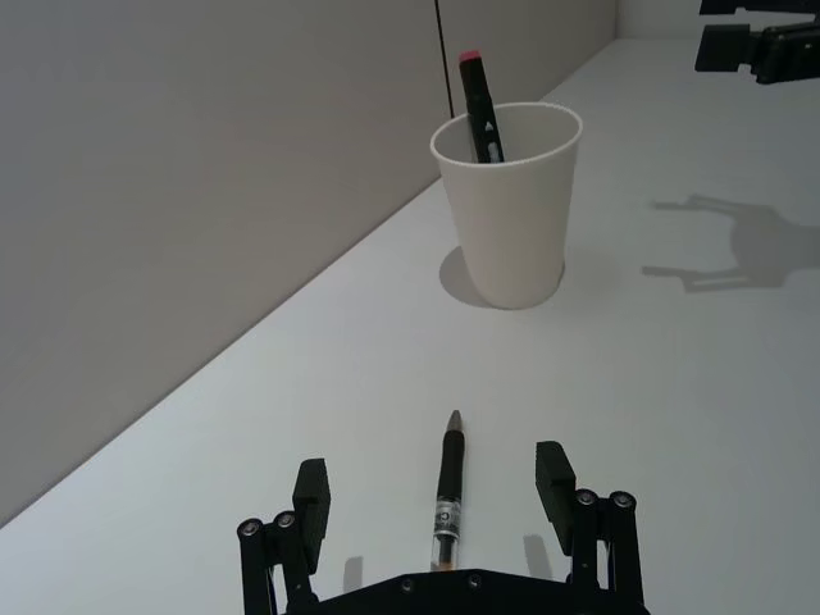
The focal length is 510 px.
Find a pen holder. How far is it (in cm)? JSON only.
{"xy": [510, 204], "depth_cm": 28.5}
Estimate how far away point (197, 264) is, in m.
0.33
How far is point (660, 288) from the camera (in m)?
0.33
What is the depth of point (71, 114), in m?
0.25
